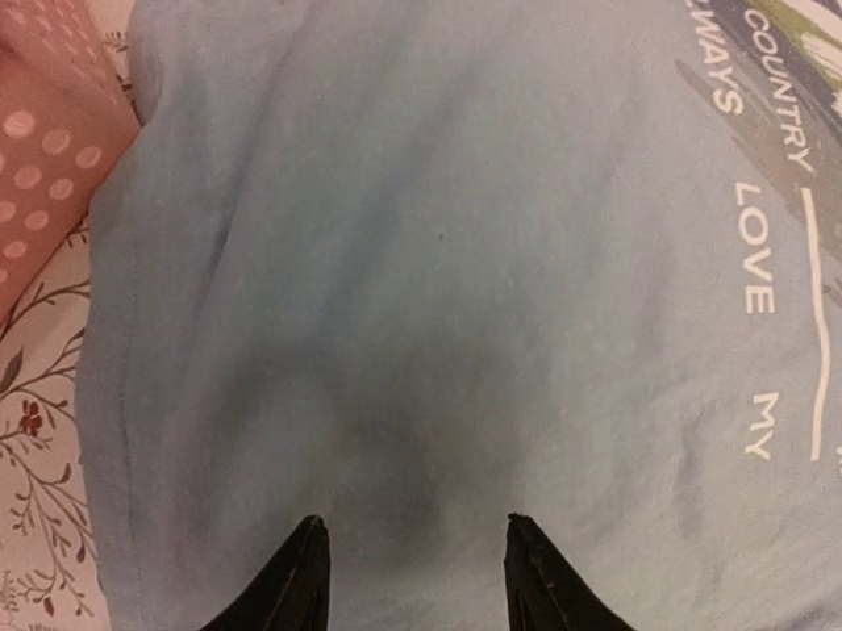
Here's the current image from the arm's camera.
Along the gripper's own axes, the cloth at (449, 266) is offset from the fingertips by 8 millimeters right, 46 millimeters up and 52 millimeters forward.
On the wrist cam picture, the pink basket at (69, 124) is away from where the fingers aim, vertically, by 94 millimeters up.
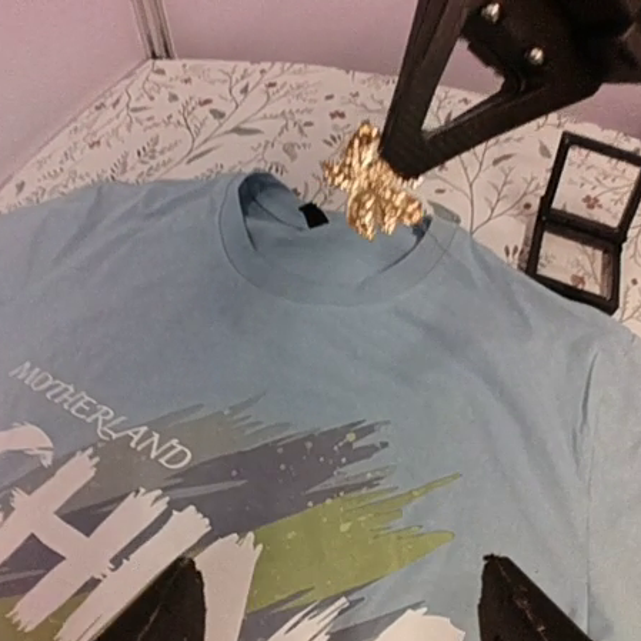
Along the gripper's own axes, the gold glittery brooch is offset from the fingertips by 13 millimeters right, 59 millimeters up and 106 millimeters forward.
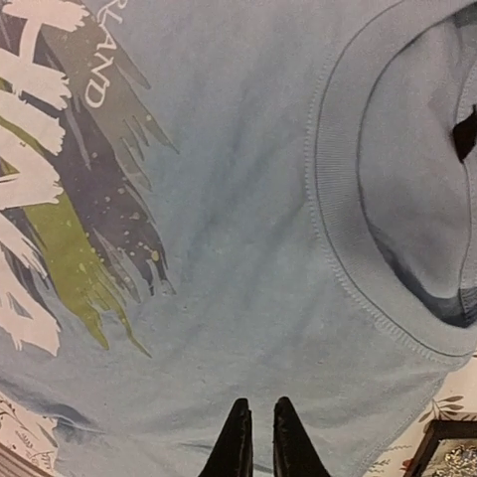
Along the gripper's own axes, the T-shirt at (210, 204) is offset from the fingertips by 23 millimeters left, 34 millimeters up and 86 millimeters forward.
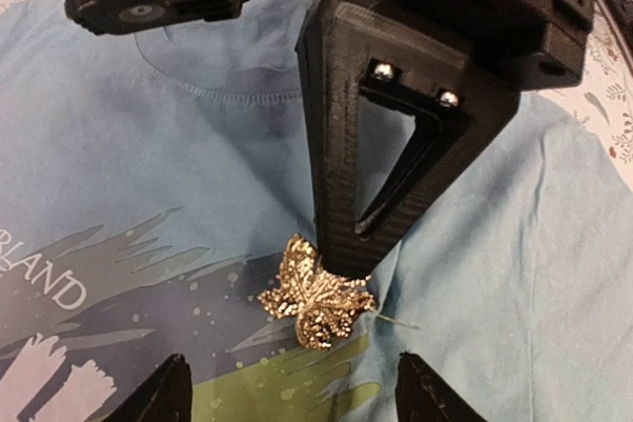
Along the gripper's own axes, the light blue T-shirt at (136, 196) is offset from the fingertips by 72 millimeters left, 19 millimeters up and 74 millimeters forward.
